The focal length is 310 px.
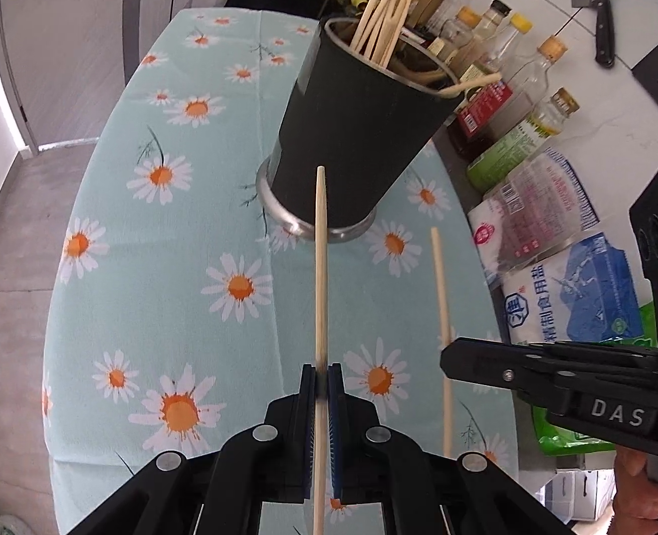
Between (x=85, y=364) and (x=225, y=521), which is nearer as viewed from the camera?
(x=225, y=521)

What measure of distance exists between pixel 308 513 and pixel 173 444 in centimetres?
11.1

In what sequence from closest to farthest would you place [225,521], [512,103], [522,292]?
[225,521]
[522,292]
[512,103]

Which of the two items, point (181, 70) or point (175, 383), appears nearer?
point (175, 383)

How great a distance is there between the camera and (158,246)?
8.74 inches

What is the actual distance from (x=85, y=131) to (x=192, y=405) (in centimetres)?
161.3

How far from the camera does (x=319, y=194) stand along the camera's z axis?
0.14 metres

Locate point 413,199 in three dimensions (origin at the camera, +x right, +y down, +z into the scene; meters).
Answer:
(0.098, -0.080, 0.346)

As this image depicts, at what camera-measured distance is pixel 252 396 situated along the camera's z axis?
201mm

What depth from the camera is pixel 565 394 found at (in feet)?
0.25

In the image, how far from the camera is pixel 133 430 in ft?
0.53

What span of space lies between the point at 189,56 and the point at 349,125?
0.35m

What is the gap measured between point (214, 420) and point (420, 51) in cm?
31.6

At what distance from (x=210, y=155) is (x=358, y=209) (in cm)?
15.5

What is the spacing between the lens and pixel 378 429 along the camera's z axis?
0.08 meters

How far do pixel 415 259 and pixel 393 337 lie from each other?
88 mm

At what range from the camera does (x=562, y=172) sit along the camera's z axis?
253 millimetres

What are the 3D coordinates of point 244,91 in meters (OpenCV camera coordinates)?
(-0.103, -0.224, 0.335)

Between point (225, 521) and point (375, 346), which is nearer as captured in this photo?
point (225, 521)

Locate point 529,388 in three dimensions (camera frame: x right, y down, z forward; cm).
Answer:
(8.2, 4.7, 9.9)

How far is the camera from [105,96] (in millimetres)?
948

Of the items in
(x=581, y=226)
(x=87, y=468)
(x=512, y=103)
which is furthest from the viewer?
(x=512, y=103)

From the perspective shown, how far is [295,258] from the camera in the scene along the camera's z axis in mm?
260
